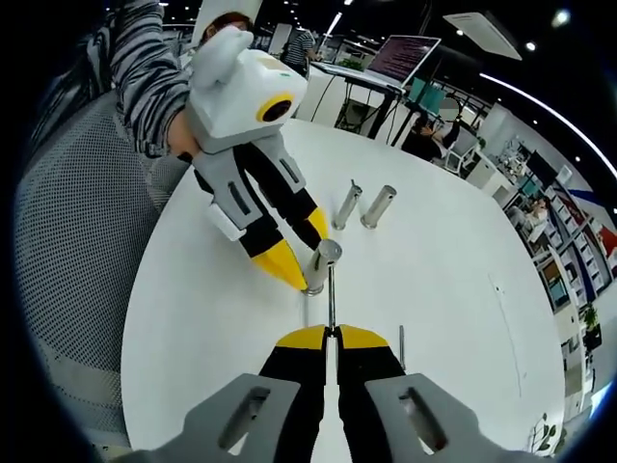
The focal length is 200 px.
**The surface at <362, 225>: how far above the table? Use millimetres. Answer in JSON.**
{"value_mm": 0}

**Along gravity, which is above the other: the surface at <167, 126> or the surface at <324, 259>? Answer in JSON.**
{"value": "surface at <167, 126>"}

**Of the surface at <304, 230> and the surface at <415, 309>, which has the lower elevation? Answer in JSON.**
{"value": "surface at <415, 309>"}

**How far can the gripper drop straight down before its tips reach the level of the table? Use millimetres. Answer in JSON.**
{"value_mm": 52}

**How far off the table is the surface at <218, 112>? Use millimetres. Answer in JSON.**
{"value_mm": 140}

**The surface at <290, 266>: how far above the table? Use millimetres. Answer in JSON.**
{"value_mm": 51}

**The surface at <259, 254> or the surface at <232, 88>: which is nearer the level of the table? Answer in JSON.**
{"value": "surface at <259, 254>"}

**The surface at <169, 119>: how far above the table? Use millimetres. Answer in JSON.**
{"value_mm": 126}

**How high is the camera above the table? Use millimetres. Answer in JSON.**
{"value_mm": 181}

